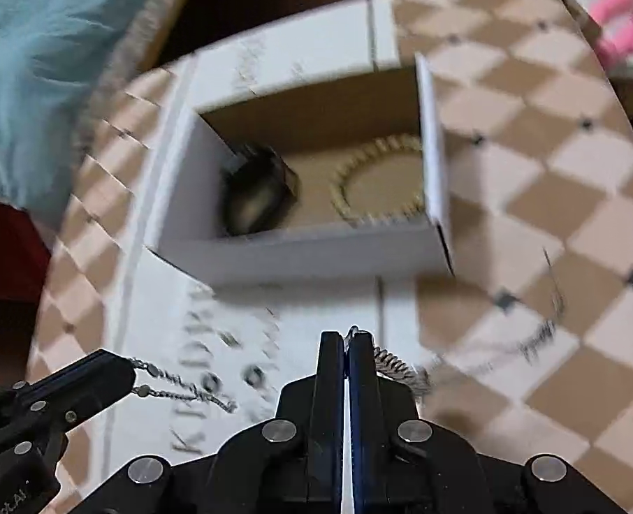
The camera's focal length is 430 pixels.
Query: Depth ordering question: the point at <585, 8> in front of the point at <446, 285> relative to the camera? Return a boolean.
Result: false
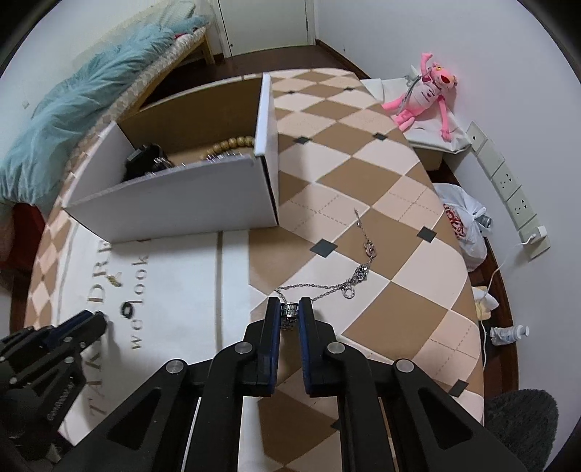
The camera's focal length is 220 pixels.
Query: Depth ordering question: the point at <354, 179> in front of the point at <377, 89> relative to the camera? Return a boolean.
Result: true
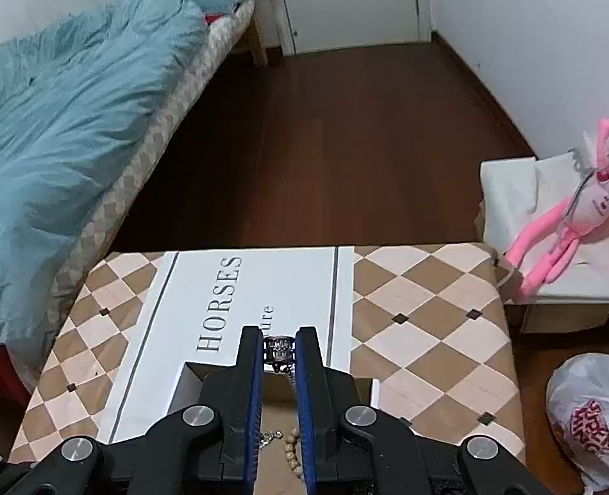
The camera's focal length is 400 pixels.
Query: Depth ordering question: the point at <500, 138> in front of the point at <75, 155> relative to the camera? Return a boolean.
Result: false
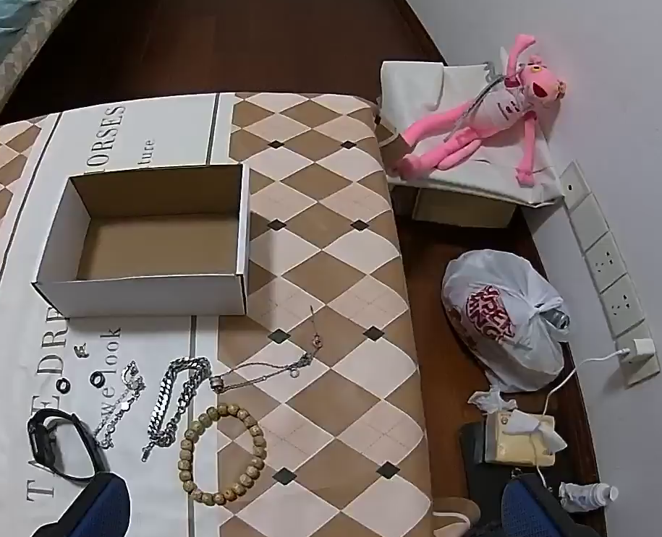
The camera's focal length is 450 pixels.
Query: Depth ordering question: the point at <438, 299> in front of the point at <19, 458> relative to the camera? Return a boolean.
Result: false
